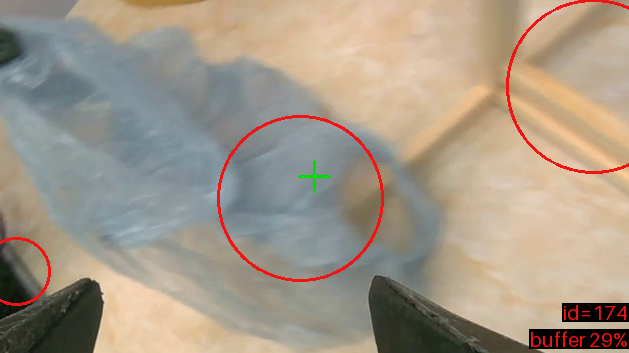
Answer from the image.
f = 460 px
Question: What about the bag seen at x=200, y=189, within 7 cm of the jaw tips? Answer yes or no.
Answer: No.

